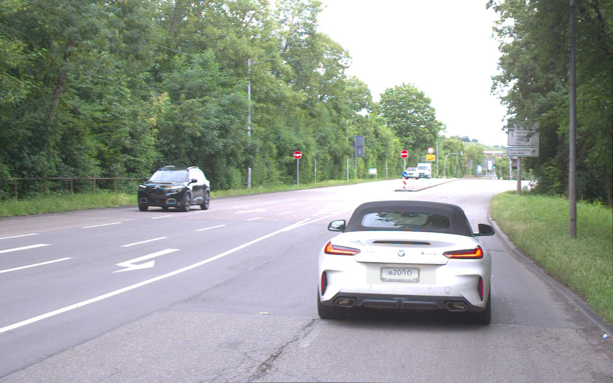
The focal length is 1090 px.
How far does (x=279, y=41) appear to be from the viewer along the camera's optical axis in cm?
7600

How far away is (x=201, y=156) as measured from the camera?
2272 inches

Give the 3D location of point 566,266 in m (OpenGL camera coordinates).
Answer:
(4.07, -1.21, -16.96)

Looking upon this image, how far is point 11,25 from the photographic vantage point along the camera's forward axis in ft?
115

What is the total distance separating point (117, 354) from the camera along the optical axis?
940cm

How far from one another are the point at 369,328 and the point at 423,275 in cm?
98

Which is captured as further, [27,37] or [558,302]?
[27,37]

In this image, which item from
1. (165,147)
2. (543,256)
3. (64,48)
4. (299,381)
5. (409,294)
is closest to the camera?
(299,381)

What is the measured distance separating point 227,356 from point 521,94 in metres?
53.6

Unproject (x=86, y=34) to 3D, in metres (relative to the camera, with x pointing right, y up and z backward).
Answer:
(-7.06, 4.93, -35.47)

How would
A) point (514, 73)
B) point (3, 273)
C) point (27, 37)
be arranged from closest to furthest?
point (3, 273) < point (27, 37) < point (514, 73)

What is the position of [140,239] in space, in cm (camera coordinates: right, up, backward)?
(-373, -117, -2491)

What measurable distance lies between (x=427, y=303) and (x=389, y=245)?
26.4 inches

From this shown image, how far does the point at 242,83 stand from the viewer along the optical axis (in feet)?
210

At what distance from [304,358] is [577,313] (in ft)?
16.0

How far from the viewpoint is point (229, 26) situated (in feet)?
206

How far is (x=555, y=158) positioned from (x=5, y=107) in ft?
147

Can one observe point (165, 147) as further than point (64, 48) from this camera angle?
Yes

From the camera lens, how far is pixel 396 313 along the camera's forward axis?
1076 cm

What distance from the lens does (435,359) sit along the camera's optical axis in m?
9.55

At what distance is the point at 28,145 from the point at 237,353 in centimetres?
3038

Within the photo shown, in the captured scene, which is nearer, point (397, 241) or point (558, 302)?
point (397, 241)

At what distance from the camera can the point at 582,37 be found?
29.6 meters
